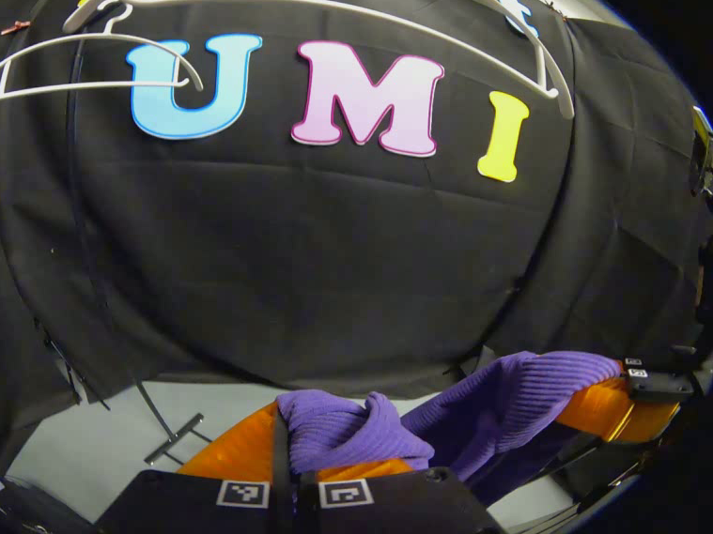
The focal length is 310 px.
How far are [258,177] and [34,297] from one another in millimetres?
831

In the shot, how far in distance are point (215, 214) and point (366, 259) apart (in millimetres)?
367

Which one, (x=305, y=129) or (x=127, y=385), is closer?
(x=305, y=129)

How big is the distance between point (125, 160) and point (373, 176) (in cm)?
57.1

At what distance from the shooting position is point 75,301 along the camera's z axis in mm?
581

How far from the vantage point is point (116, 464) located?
1.623 feet

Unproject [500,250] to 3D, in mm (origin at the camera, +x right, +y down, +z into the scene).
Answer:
(402, -50, 766)

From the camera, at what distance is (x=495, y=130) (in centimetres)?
63.8

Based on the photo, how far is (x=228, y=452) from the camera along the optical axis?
0.267 ft

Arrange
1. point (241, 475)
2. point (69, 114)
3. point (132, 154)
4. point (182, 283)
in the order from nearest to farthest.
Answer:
point (241, 475) < point (69, 114) < point (132, 154) < point (182, 283)

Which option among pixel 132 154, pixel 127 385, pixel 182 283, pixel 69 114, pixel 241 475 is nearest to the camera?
pixel 241 475

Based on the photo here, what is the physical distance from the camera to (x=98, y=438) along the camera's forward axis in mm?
545

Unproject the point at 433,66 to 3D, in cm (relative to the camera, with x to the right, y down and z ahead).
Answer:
(21.6, -52.6, 54.5)

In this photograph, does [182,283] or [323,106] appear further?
[182,283]

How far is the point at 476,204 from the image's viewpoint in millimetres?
700

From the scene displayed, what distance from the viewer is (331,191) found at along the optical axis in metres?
0.631

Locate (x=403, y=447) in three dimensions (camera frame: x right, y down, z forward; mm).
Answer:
(22, 76, 94)

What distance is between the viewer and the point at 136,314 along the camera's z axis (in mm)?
637

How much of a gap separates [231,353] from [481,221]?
77.6cm

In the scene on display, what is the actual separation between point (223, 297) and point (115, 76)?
702mm

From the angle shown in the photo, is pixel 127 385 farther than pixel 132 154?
Yes

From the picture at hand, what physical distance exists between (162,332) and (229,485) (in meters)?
0.806

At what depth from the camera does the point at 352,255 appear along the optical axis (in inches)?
27.56
